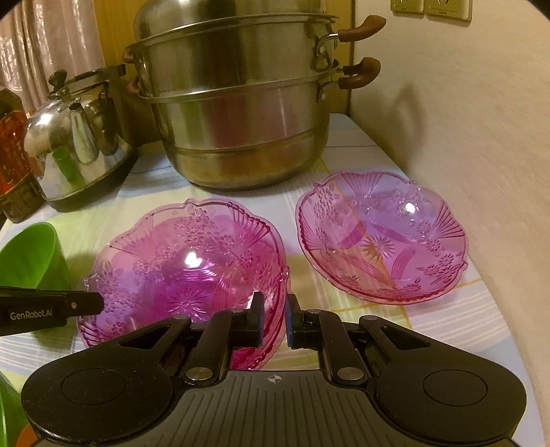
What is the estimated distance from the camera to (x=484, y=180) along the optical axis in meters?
0.214

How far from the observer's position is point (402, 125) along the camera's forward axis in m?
0.353

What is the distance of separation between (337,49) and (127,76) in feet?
1.377

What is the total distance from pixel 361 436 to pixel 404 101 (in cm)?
43.2

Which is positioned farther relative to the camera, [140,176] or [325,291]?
[140,176]

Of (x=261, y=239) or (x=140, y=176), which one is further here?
(x=140, y=176)

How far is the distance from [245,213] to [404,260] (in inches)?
6.92

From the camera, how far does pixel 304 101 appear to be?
0.267 metres

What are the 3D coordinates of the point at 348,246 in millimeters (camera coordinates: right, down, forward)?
(81, 10, 273)

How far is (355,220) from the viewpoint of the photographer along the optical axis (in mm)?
296

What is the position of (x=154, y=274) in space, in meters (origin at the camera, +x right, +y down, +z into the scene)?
(-0.111, 0.034, 0.219)

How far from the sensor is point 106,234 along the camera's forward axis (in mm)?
316

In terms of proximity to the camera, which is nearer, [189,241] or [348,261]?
[189,241]

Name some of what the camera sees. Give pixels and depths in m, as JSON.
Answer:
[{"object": "wall", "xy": [481, 138], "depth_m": 0.202}]

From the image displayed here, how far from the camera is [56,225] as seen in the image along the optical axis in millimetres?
341

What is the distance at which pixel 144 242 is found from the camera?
21.1cm

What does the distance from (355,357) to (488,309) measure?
25.3 cm

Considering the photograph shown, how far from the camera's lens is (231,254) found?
8.40 inches
